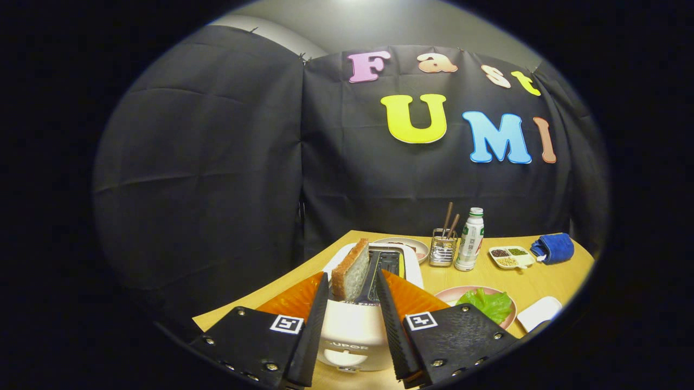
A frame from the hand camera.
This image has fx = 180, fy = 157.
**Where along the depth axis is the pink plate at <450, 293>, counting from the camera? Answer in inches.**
11.3 in

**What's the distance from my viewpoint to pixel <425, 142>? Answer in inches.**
27.5 in

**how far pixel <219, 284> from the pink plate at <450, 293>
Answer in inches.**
32.2 in

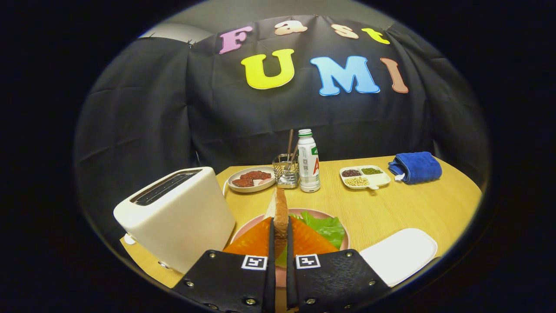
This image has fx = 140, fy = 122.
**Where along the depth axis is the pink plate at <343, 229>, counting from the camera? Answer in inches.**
7.8 in

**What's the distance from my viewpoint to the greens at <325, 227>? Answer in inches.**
8.5 in

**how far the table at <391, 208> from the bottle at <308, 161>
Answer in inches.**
10.5 in

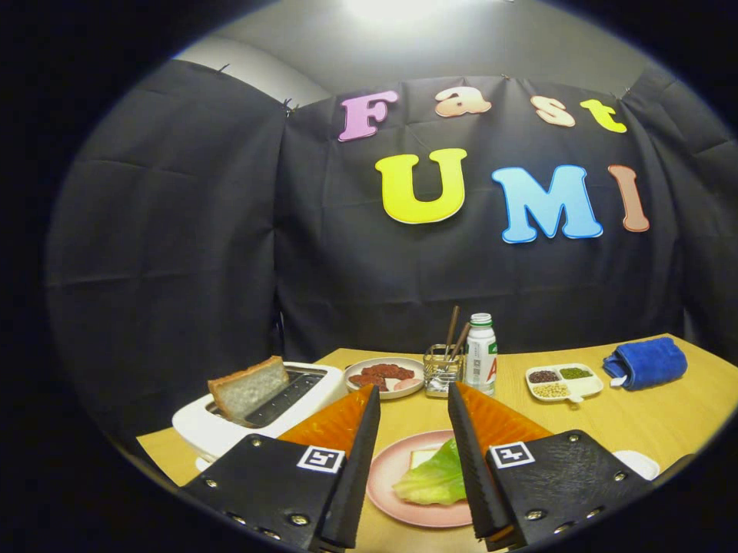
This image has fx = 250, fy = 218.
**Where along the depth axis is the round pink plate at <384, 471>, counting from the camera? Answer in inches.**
8.7 in

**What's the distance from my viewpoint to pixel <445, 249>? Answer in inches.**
29.1 in

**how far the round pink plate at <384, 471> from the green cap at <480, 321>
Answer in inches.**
12.3 in

